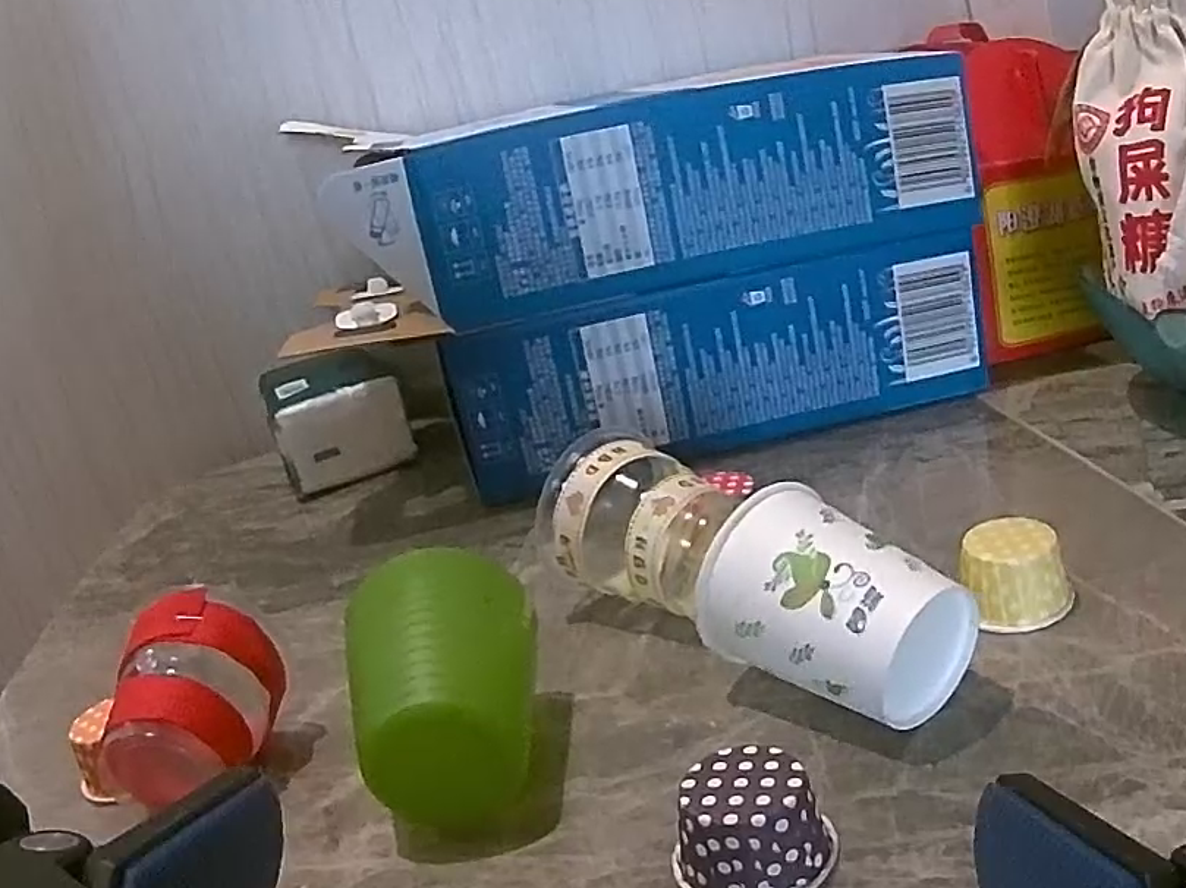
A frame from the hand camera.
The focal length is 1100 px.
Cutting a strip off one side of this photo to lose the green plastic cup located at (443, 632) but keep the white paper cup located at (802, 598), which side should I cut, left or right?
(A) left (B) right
(A) left
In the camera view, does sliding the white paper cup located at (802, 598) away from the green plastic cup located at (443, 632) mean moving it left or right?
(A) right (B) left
(A) right
